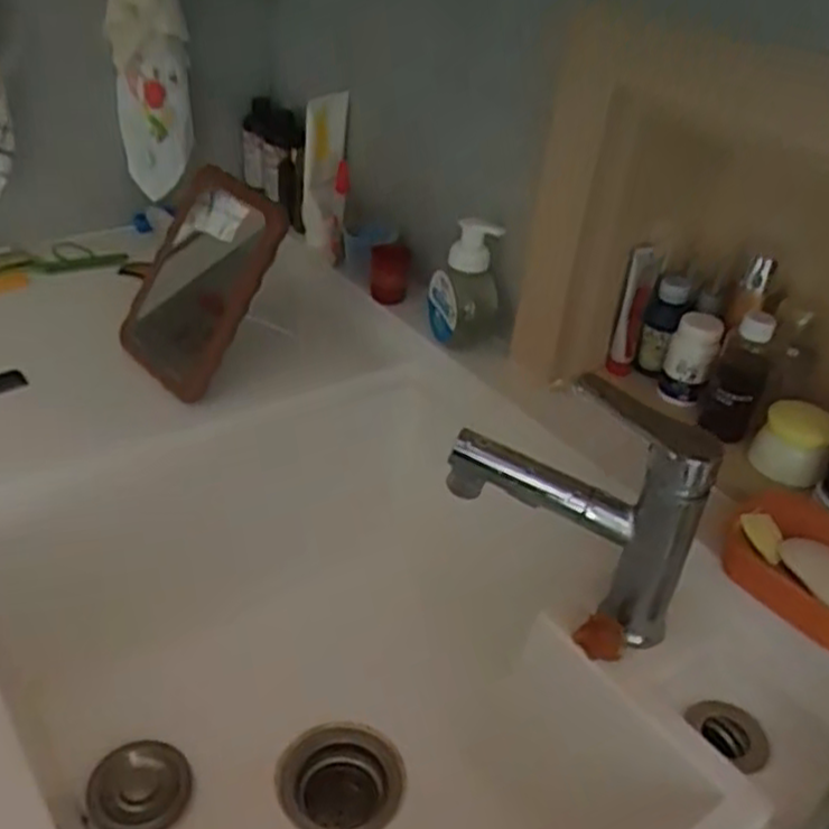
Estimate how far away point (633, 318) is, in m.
0.79
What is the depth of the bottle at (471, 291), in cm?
87.4
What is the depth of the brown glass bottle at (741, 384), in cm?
74.5
